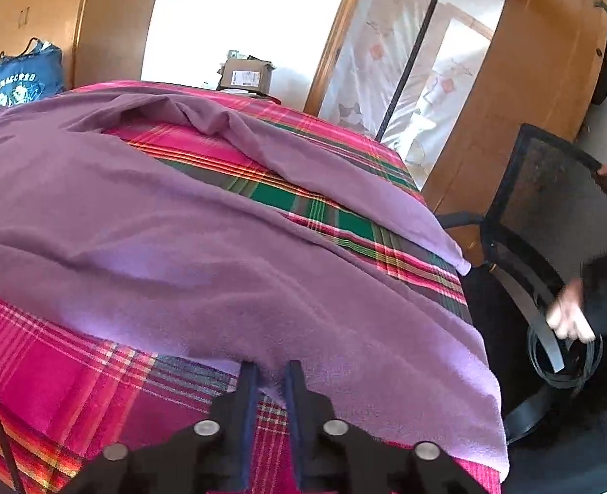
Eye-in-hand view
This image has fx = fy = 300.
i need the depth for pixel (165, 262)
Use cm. About 15.6cm.
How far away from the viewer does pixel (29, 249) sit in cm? About 13.0cm.
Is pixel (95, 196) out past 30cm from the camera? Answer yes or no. No.
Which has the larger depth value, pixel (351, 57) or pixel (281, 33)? Pixel (351, 57).
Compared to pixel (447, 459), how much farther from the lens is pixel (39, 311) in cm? About 4.3cm.
